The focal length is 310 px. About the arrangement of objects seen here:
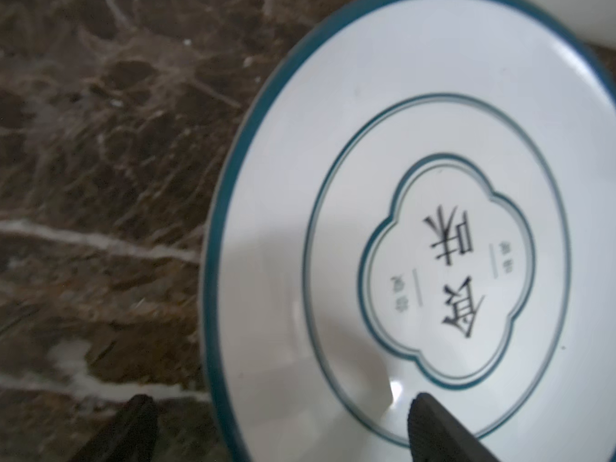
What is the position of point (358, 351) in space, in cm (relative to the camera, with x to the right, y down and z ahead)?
(1.6, 3.6, 10.1)

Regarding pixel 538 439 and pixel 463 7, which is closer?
pixel 463 7

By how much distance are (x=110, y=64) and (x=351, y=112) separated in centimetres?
7.6

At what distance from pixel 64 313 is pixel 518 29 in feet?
0.557

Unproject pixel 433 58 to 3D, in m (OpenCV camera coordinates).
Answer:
(0.040, -0.053, 0.106)

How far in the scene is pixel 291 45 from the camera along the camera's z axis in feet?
0.373

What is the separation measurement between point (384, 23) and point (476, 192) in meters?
0.065

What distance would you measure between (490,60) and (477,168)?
34 mm

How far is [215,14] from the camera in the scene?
4.10 inches

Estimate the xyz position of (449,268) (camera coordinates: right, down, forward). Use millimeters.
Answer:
(50, 13, 116)

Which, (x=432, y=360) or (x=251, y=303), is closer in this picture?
(x=251, y=303)

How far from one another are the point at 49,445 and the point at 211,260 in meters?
0.074

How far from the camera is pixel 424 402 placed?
0.297ft

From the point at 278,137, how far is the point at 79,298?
0.074 metres

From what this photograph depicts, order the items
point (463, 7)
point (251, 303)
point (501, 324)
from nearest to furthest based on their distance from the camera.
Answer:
point (251, 303) < point (463, 7) < point (501, 324)

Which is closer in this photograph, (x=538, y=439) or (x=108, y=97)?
(x=108, y=97)

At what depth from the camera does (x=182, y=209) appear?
9.9cm

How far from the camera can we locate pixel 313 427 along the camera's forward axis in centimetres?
9.1

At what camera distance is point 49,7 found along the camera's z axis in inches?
3.40

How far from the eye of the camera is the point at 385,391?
0.341 feet

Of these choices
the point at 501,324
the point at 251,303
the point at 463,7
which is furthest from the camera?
the point at 501,324

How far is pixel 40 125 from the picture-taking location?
0.085 meters

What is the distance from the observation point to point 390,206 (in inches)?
4.20
